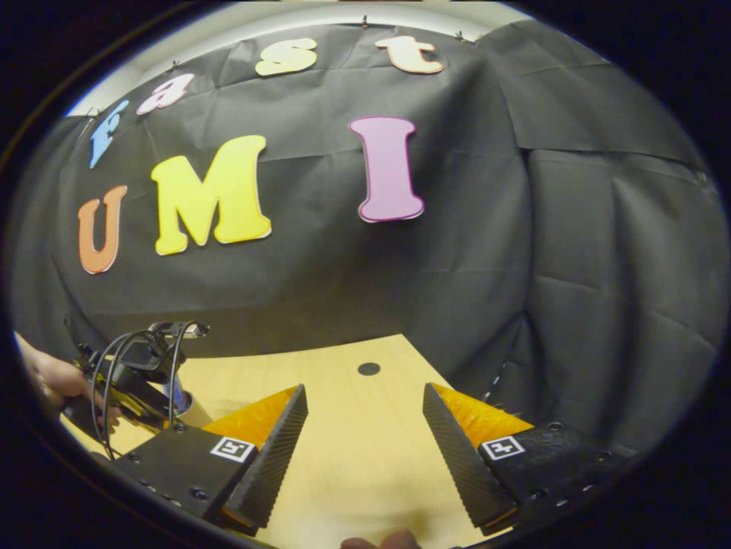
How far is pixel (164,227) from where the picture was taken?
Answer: approx. 47.4 centimetres
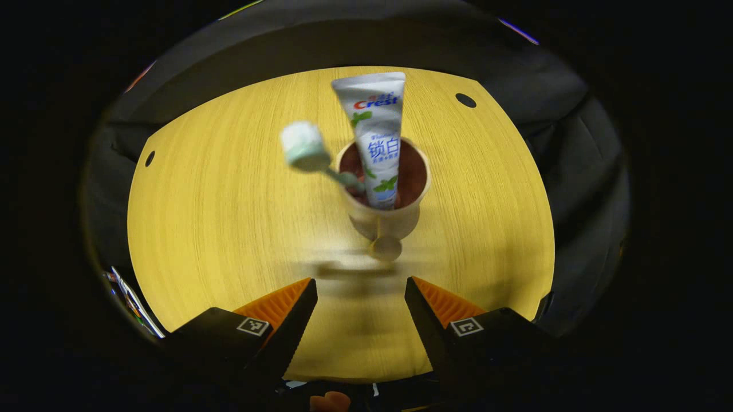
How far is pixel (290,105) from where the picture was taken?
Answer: approx. 26.8 centimetres
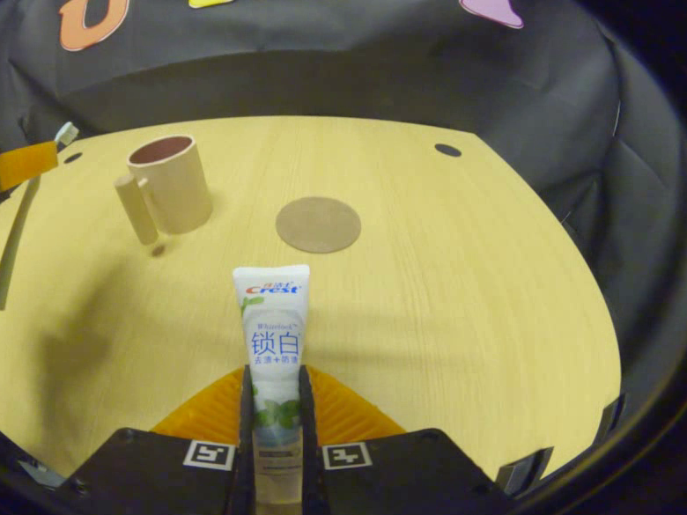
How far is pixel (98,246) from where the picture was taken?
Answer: approx. 22.8 centimetres
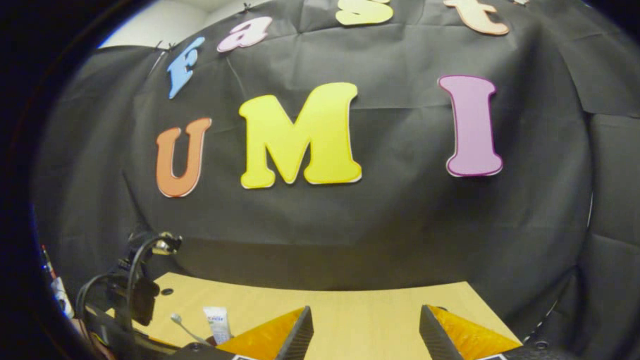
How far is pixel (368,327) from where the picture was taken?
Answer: approx. 36.6 centimetres
